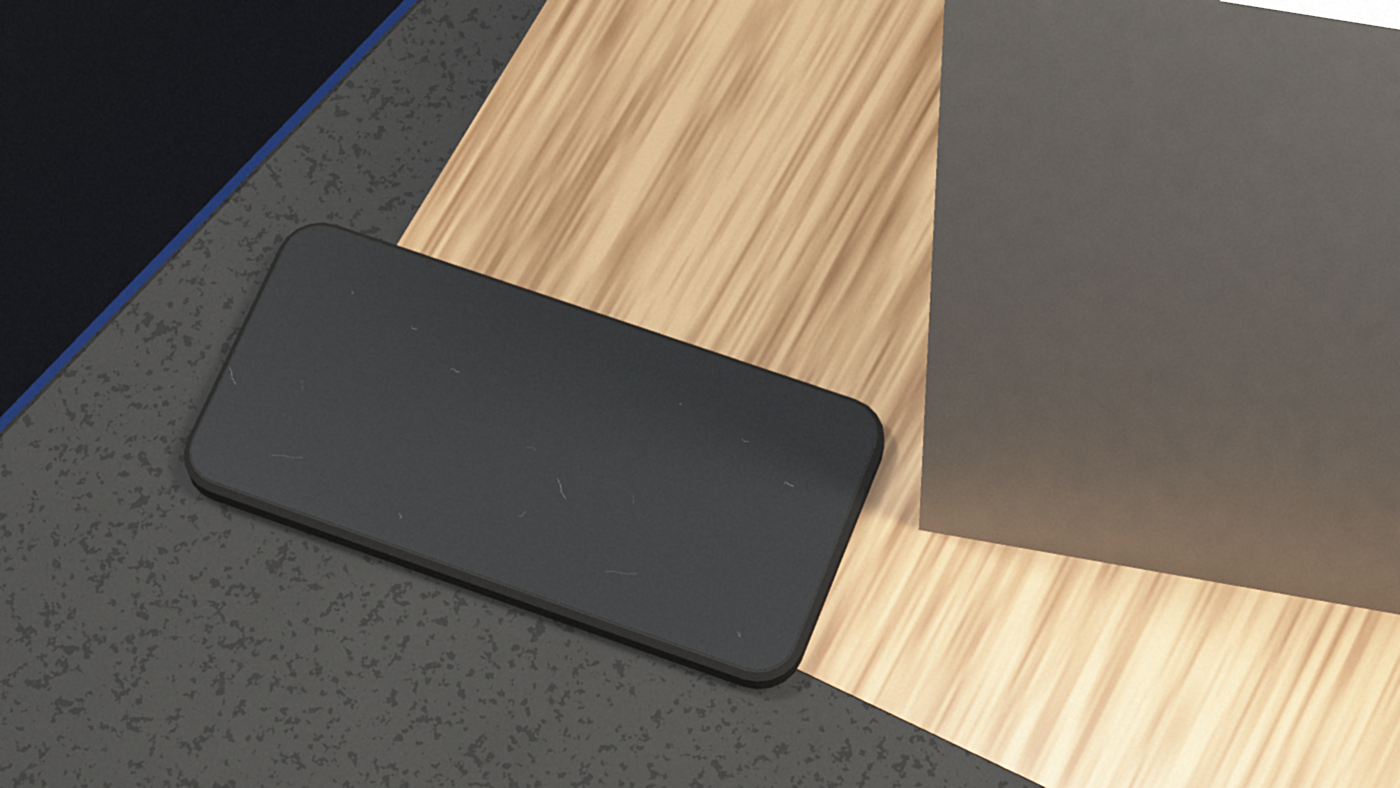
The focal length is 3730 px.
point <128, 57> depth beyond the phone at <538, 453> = 75 cm
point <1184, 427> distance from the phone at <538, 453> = 16 cm
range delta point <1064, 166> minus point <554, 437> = -17 cm
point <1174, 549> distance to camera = 81 cm
